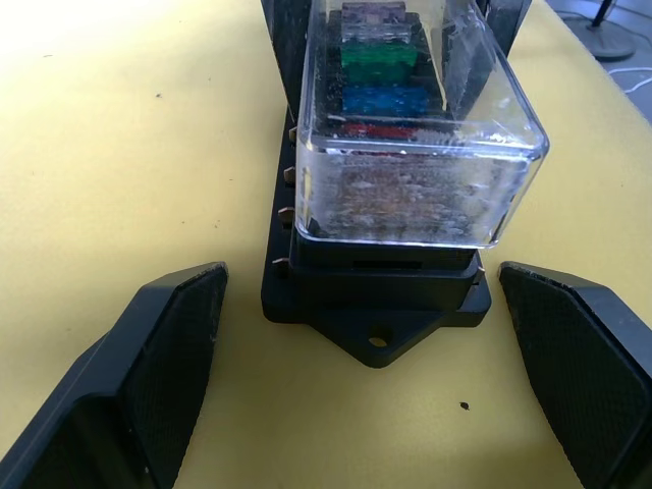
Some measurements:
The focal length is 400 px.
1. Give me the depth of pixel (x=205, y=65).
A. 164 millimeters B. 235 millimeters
A.
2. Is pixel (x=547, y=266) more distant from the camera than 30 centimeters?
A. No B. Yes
A.
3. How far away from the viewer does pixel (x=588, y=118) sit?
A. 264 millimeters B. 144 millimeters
B.
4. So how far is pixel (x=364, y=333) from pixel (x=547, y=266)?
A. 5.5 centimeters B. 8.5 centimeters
A.
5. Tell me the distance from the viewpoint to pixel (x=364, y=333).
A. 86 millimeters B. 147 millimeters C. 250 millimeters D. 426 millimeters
A.
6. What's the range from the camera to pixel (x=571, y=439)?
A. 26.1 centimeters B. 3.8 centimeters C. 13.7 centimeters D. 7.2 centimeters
D.
